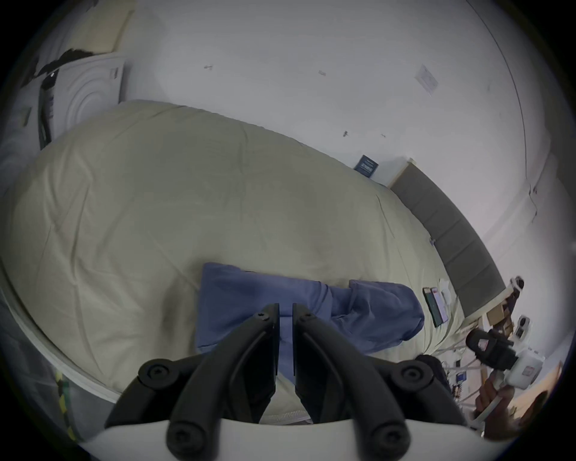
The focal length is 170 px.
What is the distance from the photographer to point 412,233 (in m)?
0.833

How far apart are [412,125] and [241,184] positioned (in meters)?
1.320

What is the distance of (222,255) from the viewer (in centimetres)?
25.9

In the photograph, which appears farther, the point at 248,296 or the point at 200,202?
the point at 200,202

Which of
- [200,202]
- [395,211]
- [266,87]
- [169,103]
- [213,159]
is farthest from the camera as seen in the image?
[395,211]

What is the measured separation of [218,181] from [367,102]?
1073 millimetres

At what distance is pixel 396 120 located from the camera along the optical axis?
2.875 ft

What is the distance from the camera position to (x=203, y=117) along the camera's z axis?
610 millimetres

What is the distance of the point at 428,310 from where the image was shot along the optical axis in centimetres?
44.5

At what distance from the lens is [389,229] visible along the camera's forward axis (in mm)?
680

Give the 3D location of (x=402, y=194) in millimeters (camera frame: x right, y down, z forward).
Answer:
(887, -282, 1112)

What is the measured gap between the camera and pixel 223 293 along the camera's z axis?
20.3cm

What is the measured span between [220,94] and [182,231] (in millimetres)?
995

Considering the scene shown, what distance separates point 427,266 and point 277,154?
882mm

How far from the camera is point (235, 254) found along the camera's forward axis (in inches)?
10.71

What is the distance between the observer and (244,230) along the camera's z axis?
0.313 metres

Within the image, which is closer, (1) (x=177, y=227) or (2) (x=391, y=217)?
(1) (x=177, y=227)

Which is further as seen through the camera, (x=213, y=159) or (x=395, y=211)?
(x=395, y=211)

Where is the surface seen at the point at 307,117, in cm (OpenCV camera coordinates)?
(11.7, -71.0, 90.5)

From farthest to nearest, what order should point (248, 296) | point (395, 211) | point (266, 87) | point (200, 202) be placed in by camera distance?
point (395, 211), point (266, 87), point (200, 202), point (248, 296)

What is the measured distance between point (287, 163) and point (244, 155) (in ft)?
0.570

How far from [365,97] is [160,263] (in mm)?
1264

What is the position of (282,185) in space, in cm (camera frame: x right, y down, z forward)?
(-1.8, -13.2, 47.9)
